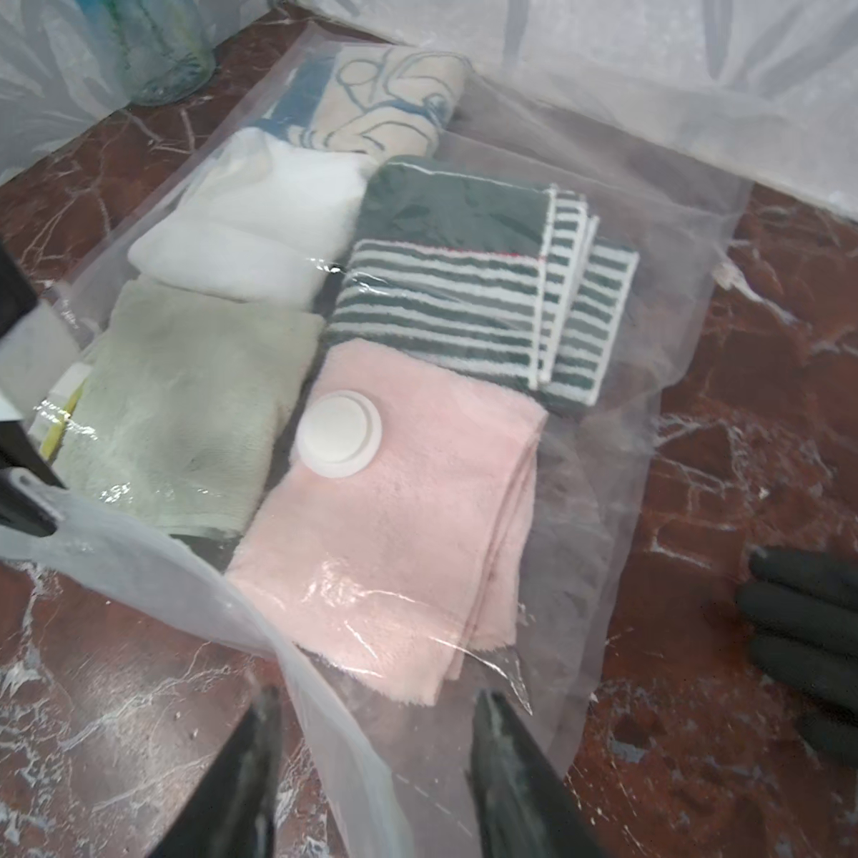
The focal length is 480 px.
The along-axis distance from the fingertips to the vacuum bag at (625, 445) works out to 0.22 metres.
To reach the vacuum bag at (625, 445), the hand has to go right.
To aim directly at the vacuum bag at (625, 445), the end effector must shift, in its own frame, down.
